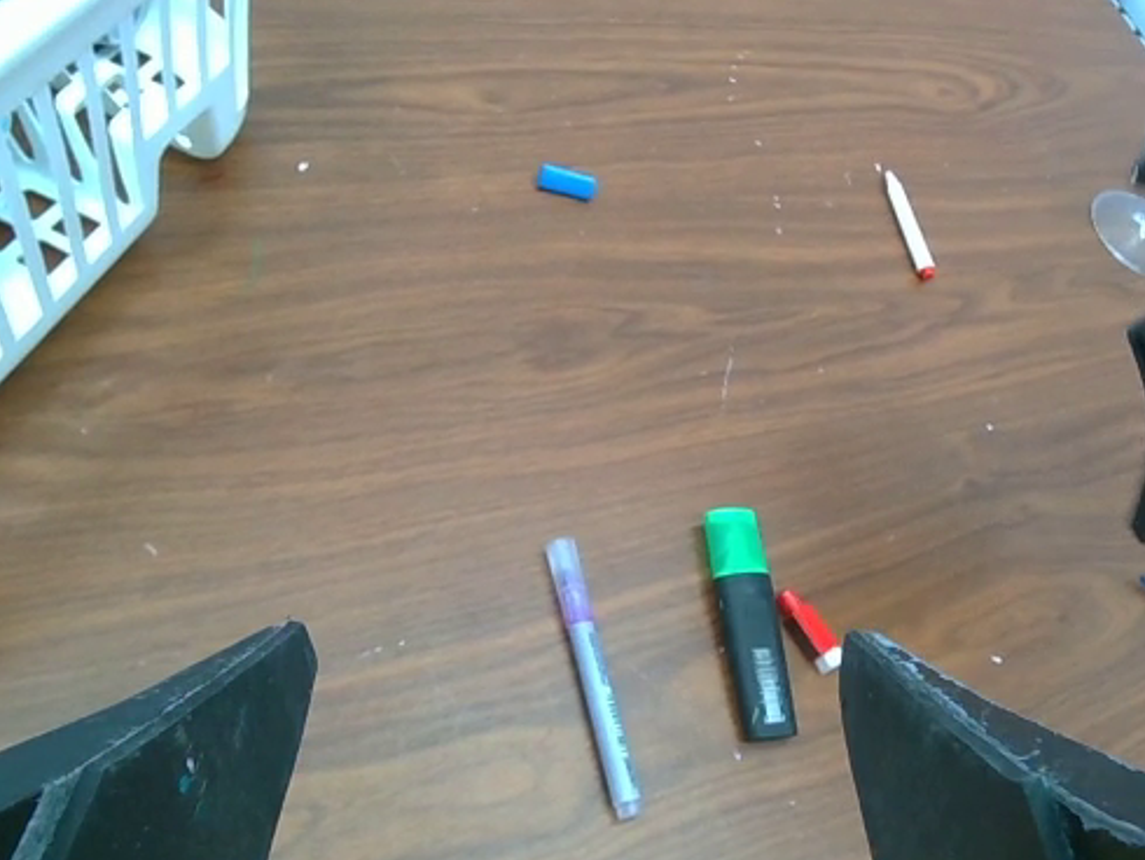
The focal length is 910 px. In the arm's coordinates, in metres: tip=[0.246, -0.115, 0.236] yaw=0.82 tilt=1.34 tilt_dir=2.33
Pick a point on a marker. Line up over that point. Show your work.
Marker: pixel (746, 653)
Going straight down, the gripper lands at: (437, 839)
Offset right in the picture ≈ 0.124 m
Offset up in the picture ≈ 0.079 m
Picture right, in the arm's axes = (cos(yaw), sin(yaw)) = (cos(0.82), sin(0.82)) = (0.682, 0.731)
Picture up, in the arm's axes = (-sin(yaw), cos(yaw)) = (-0.731, 0.682)
Move = offset right × picture right + offset up × picture up = 0.124 × (0.682, 0.731) + 0.079 × (-0.731, 0.682) = (0.027, 0.145) m
Target = tip + move = (0.246, -0.115) + (0.027, 0.145) = (0.273, 0.030) m
Length of the move = √(0.027² + 0.145²) = 0.147 m
Lined up already (within 0.02 m)? 0.147 ≥ 0.02, so no
